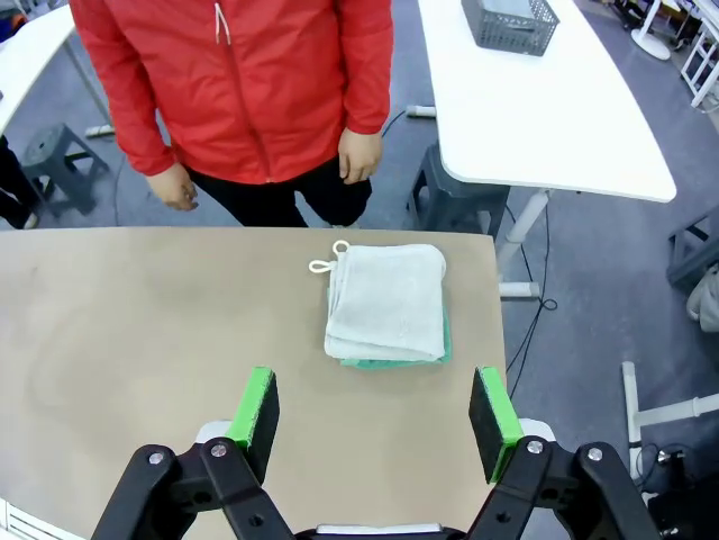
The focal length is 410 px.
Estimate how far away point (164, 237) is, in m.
0.702
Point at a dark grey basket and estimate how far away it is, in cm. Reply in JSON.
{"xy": [508, 23], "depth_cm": 86.0}
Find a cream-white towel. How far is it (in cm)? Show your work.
Position in the image: (388, 299)
Endpoints: (328, 305), (443, 301)
Apparent span = sqrt((443 - 328)**2 + (305 - 301)**2) = 115 px
Physical span ~ 17.2 cm
Depth = focal length * physical span / apparent span = 410 * 17.2 / 115 = 61.3 cm
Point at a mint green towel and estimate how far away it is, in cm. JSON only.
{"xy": [392, 363], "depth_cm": 59.9}
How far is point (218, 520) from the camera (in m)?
0.512
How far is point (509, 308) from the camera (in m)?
1.595
